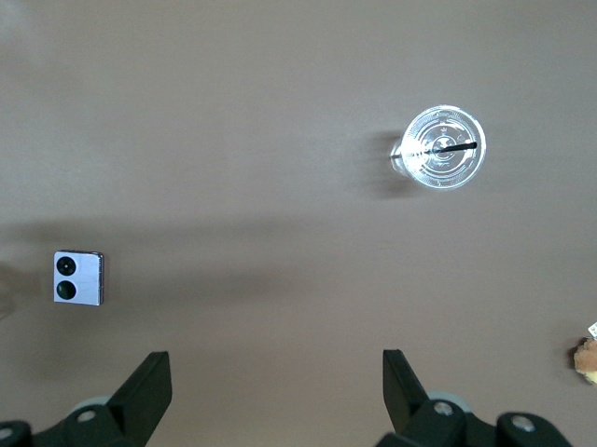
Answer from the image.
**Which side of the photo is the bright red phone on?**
The left, but it's pale, not red.

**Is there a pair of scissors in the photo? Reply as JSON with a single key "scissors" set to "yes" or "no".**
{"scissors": "no"}

**How far does the phone @ x=78, y=278 lie from the point of view of this shot? A rough figure will do.**
About 0.57 m from the camera.

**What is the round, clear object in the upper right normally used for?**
Holding drinks

